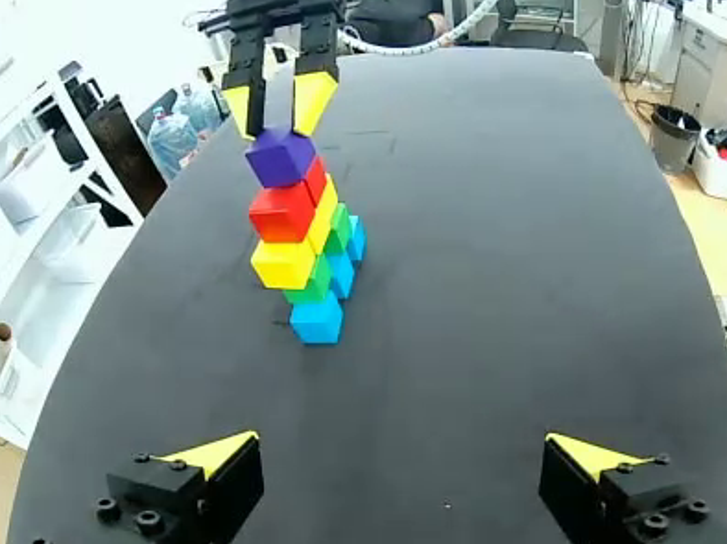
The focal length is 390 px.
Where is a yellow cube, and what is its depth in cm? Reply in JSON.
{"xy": [285, 266], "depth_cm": 24.4}
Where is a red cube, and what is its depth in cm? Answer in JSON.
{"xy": [281, 211], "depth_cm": 22.6}
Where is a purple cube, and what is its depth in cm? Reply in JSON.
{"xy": [281, 155], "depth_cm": 21.5}
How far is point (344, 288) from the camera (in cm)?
32.0
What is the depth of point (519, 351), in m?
0.277
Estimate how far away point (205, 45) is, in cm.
223.6
